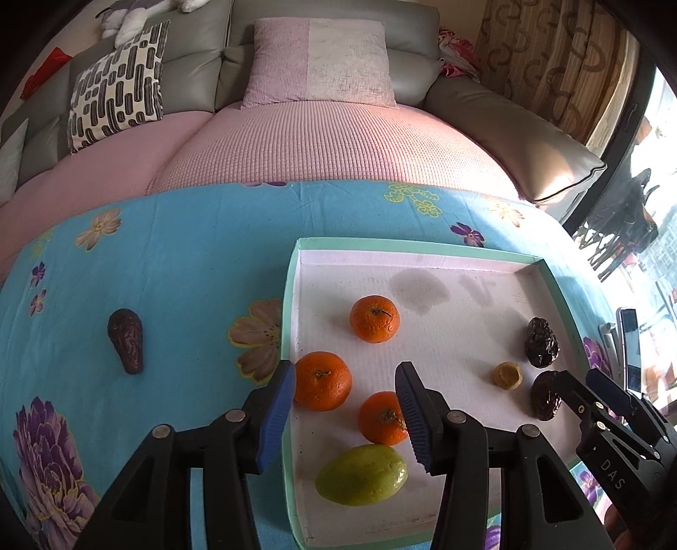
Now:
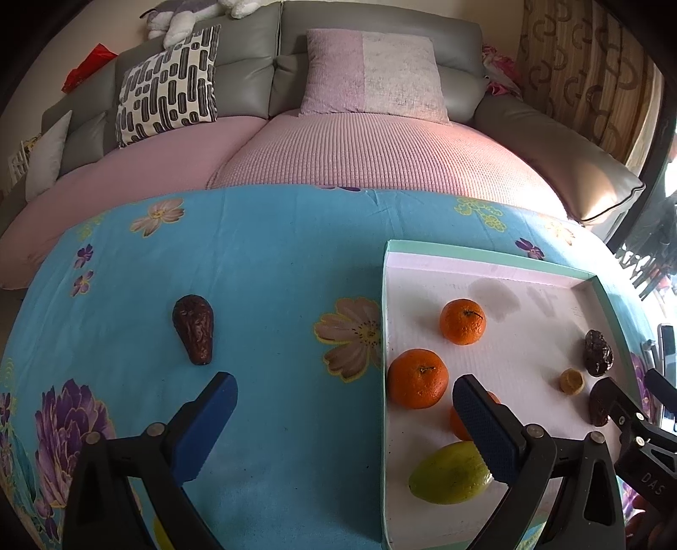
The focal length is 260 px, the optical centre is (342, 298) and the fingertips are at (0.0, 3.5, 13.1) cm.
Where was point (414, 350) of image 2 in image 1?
[313, 354]
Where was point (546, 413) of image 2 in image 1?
[477, 408]
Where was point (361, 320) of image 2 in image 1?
[272, 322]
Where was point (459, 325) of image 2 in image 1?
[367, 324]
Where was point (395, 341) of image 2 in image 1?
[305, 342]
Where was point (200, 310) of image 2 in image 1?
[128, 324]
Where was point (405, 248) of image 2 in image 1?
[317, 245]
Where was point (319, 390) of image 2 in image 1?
[233, 393]
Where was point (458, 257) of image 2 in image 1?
[377, 250]
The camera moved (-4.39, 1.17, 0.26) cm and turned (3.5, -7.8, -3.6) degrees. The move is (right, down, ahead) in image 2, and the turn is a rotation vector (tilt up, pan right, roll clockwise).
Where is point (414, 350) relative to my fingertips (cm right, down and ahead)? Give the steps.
Match in image 1: (313, 354)
Lens distortion: small
Without the rotation = (313, 354) rotated by (-3.5, 7.8, 3.6) degrees = (344, 370)
Parallax in x = 344 - 414 = -70 px
Pixels from centre = 344 - 342 = 2 px
Depth = (focal length * move right - pixels from centre * move ahead) / parallax = (260 * (-4.39) - 2 * 0.26) / (-70) = (-1141.4 - 0.52) / (-70) = -1141.92 / (-70) = 16.3 cm
Right of the camera: about 4.7 cm
Down from the camera: about 3.4 cm
Offset = (right, down, depth) - fingertips = (4.7, 3.4, 16.3) - (0.0, 3.5, 13.1) = (4.7, -0.1, 3.2) cm
Would closing now pinch that exact spot? no
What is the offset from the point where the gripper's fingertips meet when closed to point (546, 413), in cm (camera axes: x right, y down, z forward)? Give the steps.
Match in image 1: (477, 408)
Lens distortion: too large to triangulate
Estimated depth: about 15.1 cm
Right of the camera: about 17.0 cm
Down from the camera: about 9.6 cm
Offset = (right, down, depth) - fingertips = (17.0, 9.6, 15.1) - (0.0, 3.5, 13.1) = (17.0, 6.1, 2.0) cm
Would closing now pinch that exact spot? no
